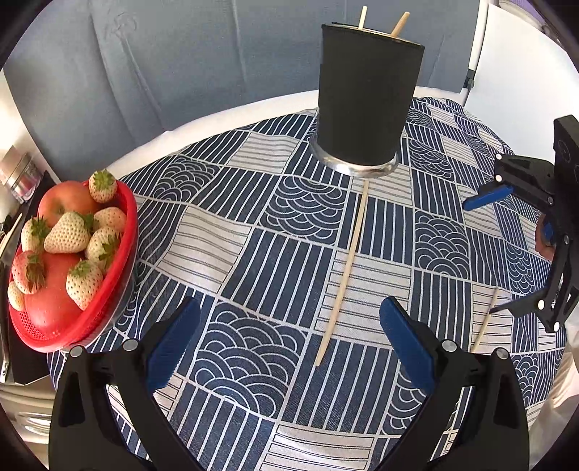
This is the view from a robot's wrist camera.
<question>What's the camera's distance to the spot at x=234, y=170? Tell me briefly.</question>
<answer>Maybe 24.6 cm.</answer>
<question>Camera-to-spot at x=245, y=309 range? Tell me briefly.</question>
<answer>The camera is 16.0 cm from the spot at x=245, y=309.</answer>
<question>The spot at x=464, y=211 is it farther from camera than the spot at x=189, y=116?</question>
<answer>no</answer>
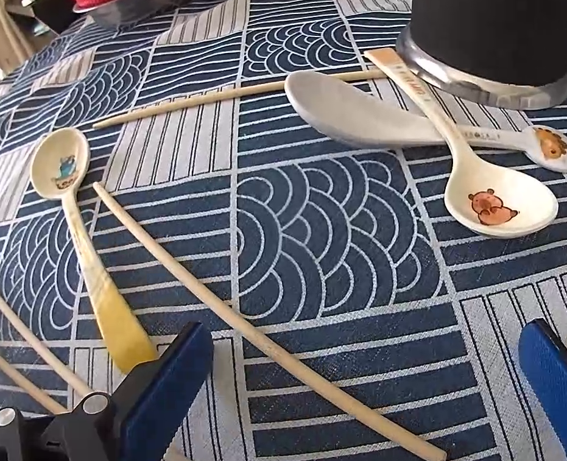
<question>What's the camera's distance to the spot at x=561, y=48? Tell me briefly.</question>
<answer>Maybe 13.7 cm.</answer>
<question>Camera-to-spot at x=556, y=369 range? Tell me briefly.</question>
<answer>The camera is 7.2 cm from the spot at x=556, y=369.</answer>
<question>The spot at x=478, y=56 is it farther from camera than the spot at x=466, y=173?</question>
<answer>yes</answer>
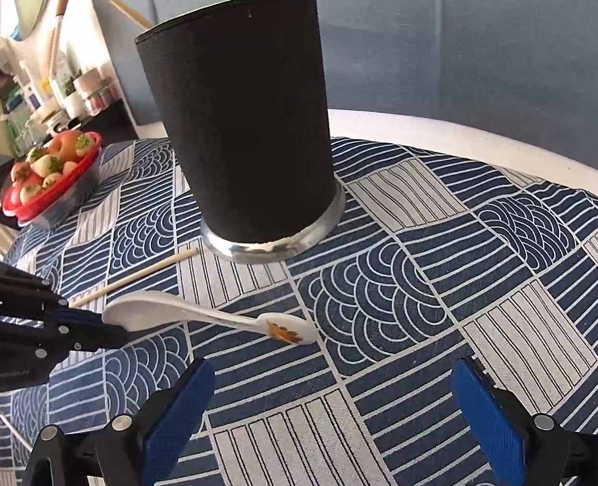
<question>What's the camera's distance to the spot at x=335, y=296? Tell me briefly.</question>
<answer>Maybe 17.3 cm.</answer>
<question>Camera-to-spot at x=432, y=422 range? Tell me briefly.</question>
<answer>The camera is 11.3 cm from the spot at x=432, y=422.</answer>
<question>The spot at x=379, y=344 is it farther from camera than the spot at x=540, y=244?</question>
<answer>no</answer>
